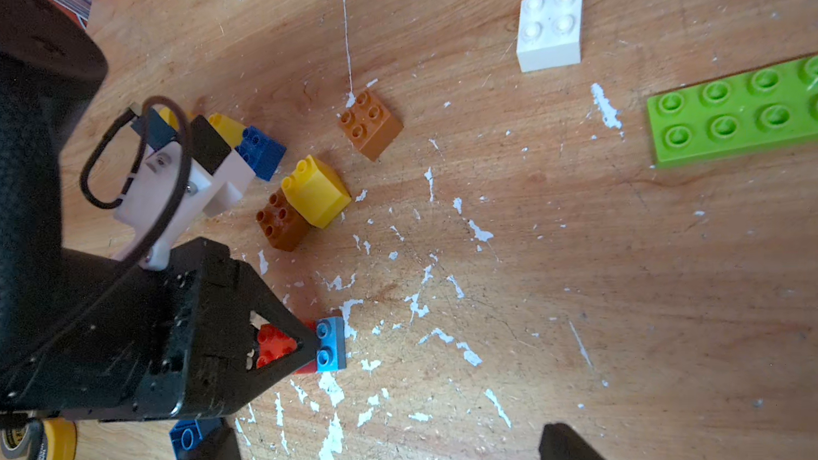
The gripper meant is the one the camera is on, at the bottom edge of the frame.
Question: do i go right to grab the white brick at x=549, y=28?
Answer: Yep

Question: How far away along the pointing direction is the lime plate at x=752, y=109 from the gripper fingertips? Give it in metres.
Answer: It's 0.101 m.

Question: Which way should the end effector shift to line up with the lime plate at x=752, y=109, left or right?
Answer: Right!

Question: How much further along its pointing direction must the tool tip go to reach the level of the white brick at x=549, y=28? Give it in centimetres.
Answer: 16.3 cm more.

